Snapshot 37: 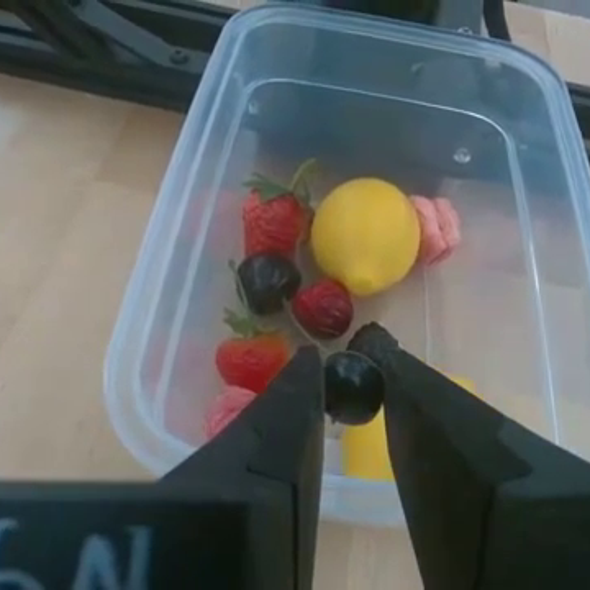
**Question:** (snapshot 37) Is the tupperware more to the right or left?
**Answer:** right

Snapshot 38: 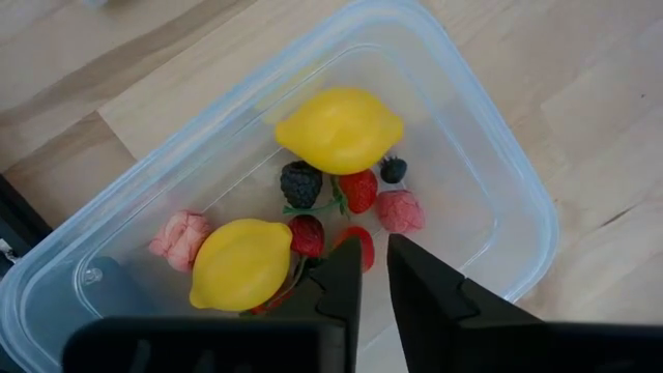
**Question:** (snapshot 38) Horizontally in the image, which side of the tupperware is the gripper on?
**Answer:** right

